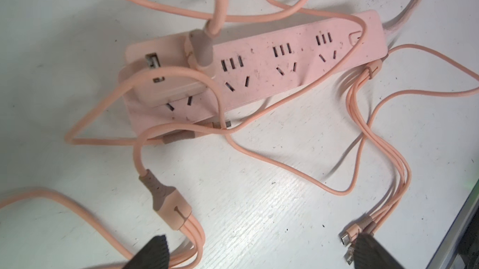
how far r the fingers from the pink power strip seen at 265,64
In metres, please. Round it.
About 0.12 m.
